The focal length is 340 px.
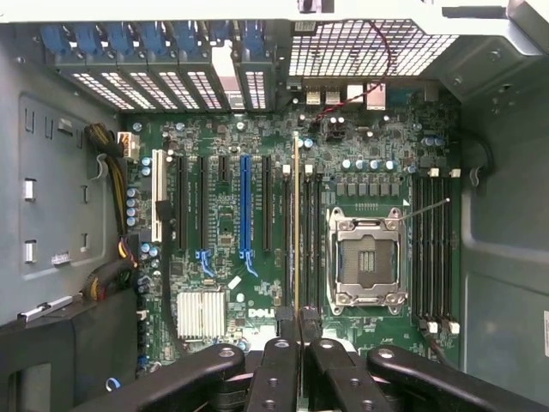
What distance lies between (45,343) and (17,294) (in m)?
0.033

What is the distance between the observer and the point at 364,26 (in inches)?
8.39

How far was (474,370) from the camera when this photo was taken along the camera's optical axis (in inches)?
12.10

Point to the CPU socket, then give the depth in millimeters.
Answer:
[367, 262], 322 millimeters

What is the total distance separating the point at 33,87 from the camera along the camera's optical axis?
209mm

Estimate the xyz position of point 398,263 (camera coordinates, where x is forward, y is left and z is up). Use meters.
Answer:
(0.320, -0.119, -0.050)

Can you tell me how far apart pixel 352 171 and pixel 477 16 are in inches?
6.18

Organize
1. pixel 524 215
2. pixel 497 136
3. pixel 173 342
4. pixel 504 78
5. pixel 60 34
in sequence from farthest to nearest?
pixel 173 342 > pixel 497 136 > pixel 524 215 > pixel 504 78 > pixel 60 34

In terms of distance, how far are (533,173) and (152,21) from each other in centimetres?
26.8

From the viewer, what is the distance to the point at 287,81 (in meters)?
0.299

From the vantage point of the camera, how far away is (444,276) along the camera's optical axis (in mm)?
321

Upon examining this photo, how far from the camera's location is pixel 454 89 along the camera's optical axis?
0.887 feet

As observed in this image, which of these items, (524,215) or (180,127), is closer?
(524,215)

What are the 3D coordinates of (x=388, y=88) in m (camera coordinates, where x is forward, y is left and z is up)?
(0.309, -0.105, 0.112)

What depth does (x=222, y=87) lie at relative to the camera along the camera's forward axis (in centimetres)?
26.1

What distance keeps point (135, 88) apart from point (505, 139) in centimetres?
29.4

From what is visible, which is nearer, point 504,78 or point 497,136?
point 504,78

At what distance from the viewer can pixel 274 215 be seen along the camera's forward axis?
325mm

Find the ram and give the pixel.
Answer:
(297, 215)
